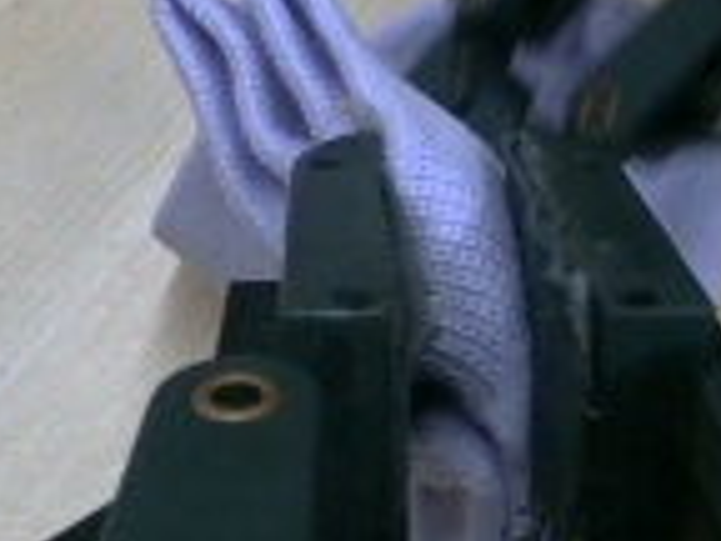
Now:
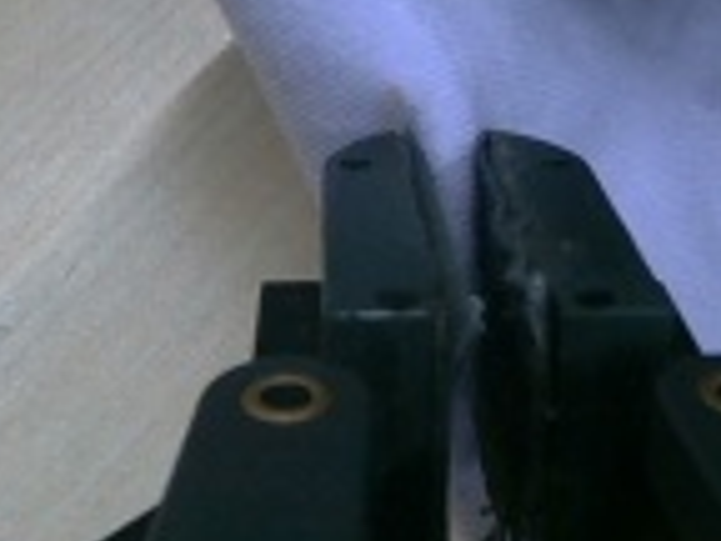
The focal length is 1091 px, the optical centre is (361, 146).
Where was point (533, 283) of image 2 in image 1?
on the gripper
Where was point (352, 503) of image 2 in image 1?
on the gripper
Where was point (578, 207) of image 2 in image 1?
on the gripper
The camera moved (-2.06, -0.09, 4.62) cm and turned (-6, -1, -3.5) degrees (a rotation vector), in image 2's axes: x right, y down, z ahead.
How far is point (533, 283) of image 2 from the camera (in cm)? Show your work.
Same point in image 1: it moves with the camera, so can't triangulate
Depth by eye ~ 7.6 cm
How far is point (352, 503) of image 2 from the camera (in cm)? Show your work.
Same point in image 1: it moves with the camera, so can't triangulate
Depth by eye ~ 5.9 cm
